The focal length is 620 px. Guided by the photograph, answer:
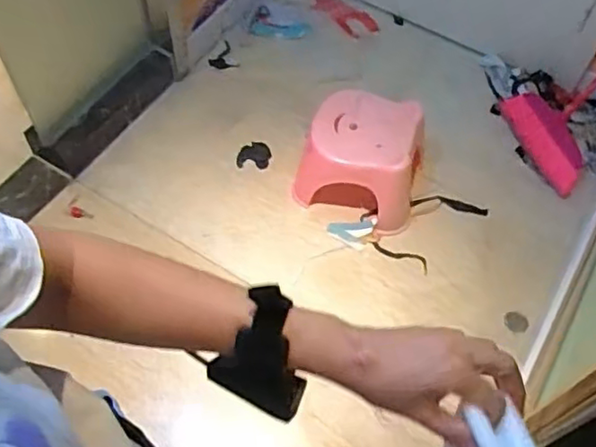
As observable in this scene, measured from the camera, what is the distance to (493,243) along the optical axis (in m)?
1.717

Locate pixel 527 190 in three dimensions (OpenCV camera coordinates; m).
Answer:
(0.668, -0.095, 1.817)

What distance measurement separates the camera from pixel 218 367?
0.470 m

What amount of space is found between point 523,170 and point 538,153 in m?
0.070

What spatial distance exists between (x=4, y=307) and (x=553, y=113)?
73.56 inches

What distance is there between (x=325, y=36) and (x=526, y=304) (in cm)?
113.4

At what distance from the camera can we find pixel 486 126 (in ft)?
6.420

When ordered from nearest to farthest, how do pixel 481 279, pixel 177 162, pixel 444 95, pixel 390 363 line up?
pixel 390 363
pixel 481 279
pixel 177 162
pixel 444 95

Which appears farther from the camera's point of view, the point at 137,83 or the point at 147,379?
the point at 137,83

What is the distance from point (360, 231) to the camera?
170.2 centimetres

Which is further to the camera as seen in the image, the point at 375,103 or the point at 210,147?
the point at 210,147

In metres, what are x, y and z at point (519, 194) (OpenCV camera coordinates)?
(0.642, -0.085, 1.812)

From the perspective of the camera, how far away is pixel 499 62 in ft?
6.625

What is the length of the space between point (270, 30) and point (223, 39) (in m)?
0.188

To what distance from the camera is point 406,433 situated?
1405mm

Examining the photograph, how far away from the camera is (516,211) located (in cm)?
177.4

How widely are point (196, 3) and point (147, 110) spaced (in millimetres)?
385

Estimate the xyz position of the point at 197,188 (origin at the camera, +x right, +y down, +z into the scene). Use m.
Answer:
(-0.294, -0.103, 1.816)

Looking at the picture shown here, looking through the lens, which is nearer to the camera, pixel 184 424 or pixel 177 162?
pixel 184 424

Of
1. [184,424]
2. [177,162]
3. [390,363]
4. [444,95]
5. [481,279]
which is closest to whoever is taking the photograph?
[390,363]

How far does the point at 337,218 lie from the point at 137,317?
4.324 feet

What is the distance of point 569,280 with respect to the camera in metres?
1.612

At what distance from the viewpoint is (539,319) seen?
5.170ft
